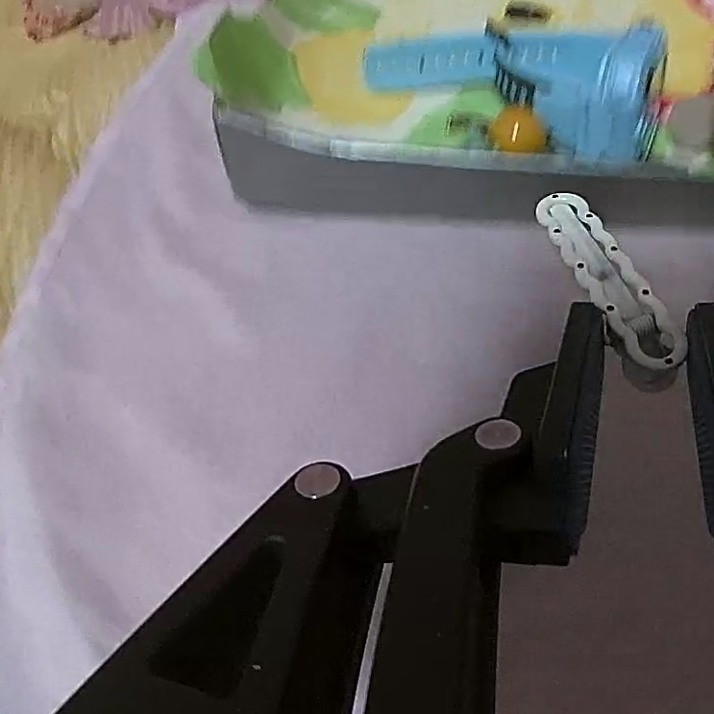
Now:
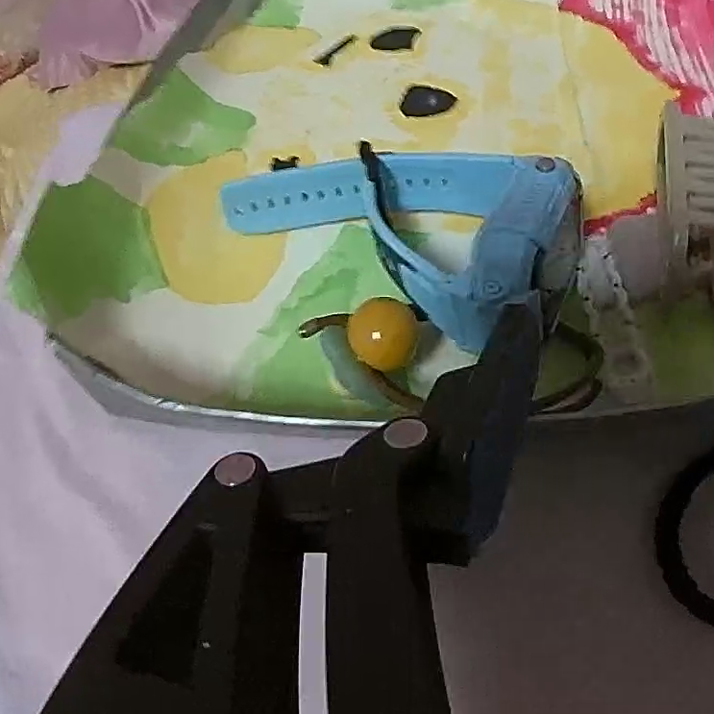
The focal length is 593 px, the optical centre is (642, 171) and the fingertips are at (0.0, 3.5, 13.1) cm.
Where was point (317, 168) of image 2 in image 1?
[447, 37]
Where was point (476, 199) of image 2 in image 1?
[579, 67]
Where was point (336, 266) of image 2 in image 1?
[457, 110]
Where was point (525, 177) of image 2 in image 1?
[632, 33]
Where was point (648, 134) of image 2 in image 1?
[703, 52]
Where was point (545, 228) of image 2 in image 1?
[650, 63]
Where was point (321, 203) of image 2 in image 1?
[448, 65]
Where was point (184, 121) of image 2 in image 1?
[323, 3]
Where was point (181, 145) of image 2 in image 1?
[322, 18]
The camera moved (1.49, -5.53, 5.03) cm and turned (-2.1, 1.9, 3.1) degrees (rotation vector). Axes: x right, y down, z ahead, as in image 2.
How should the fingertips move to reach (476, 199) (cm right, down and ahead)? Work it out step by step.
In image 1: (579, 67)
Lens distortion: small
Corrected for the turn = (579, 67) rotated by (2.1, -1.9, -3.1) degrees = (552, 48)
Shift in y = 48 - 199 = -151 px
Pixels from centre = 48 - 171 = -123 px
Depth = (focal length * move down - pixels from centre * move ahead) / shift = (593 * (-5.53) - (-123) * 5.03) / (-151) = (-3279.29 - (-618.69)) / (-151) = -2660.6 / (-151) = 17.6 cm
Right of the camera ≈ -5.1 cm
Down from the camera ≈ 0.9 cm
Offset = (right, down, depth) - fingertips = (-5.1, 0.9, 17.6) - (0.0, 3.5, 13.1) = (-5.1, -2.6, 4.5) cm
Between the fingers? no
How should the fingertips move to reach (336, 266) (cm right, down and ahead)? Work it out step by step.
In image 1: (457, 110)
Lens distortion: too large to triangulate
Depth by eye ≈ 15.7 cm
Right of the camera ≈ -9.1 cm
Down from the camera ≈ 2.8 cm
Offset = (right, down, depth) - fingertips = (-9.1, 2.8, 15.7) - (0.0, 3.5, 13.1) = (-9.1, -0.7, 2.6) cm
Between the fingers? no
